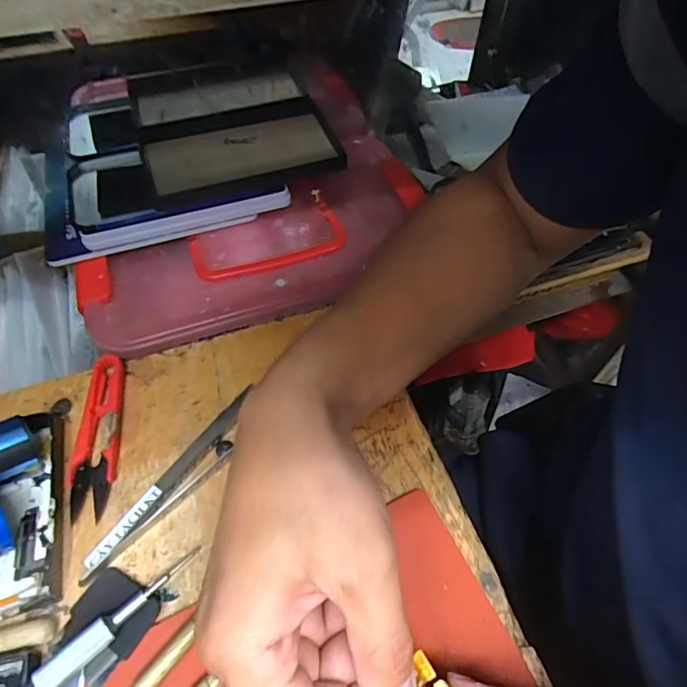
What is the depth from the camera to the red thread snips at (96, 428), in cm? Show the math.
Edge pixels: (118, 356), (95, 520)
Physical size parallel to the image plane ≈ 9.8 cm
Apparent size = √((118 - 95)² + (520 - 356)²) = 166 px
Focal length ≈ 470 px
Distance from the camera = focal length × physical size / apparent size = 470 × 9.8 / 166 = 27.7 cm
